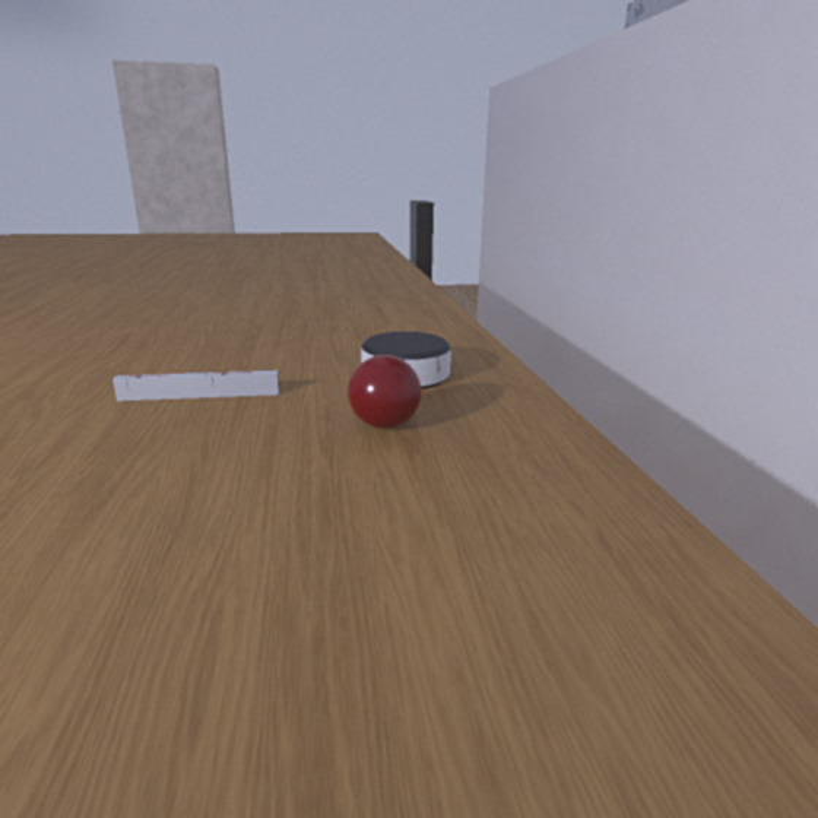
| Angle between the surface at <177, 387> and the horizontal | 90° |
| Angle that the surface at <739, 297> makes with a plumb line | 0° |
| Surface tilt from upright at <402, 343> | 90° |
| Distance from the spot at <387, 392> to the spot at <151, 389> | 22 cm |
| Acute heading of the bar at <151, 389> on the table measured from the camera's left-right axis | 8° |
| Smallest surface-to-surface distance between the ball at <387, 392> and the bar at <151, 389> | 9 cm |
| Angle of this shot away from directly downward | 68° |
